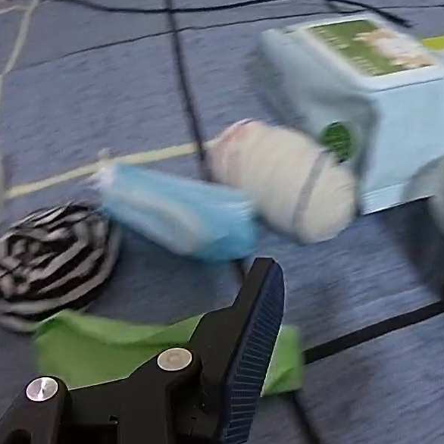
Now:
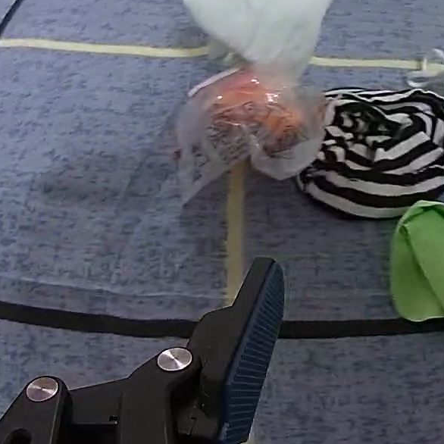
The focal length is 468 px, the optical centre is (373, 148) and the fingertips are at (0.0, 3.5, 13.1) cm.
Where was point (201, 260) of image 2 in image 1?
out of view
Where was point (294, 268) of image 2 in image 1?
out of view
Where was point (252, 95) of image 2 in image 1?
out of view
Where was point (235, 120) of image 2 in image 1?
out of view
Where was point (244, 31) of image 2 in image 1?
out of view
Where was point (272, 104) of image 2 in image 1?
out of view
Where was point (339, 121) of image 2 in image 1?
[11, 252]
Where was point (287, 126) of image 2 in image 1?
out of view
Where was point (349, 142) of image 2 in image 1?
[16, 269]
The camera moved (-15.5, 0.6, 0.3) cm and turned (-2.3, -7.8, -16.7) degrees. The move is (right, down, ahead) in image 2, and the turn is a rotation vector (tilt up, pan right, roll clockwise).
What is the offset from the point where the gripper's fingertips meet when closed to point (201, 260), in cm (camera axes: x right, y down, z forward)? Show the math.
In image 1: out of view, so can't triangulate
Depth ≈ 16.5 cm
Right of the camera ≈ -6.5 cm
Down from the camera ≈ 4.2 cm
From the fingertips = (right, down, depth) - fingertips = (-6.5, 4.2, 16.5) - (0.0, 3.5, 13.1) = (-6.5, 0.7, 3.4) cm
Between the fingers? no
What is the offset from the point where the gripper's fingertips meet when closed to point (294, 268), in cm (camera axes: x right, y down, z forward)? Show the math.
In image 1: out of view, so can't triangulate
Depth ≈ 17.3 cm
Right of the camera ≈ -3.0 cm
Down from the camera ≈ 4.6 cm
From the fingertips = (right, down, depth) - fingertips = (-3.0, 4.6, 17.3) - (0.0, 3.5, 13.1) = (-3.0, 1.1, 4.2) cm
Between the fingers? no
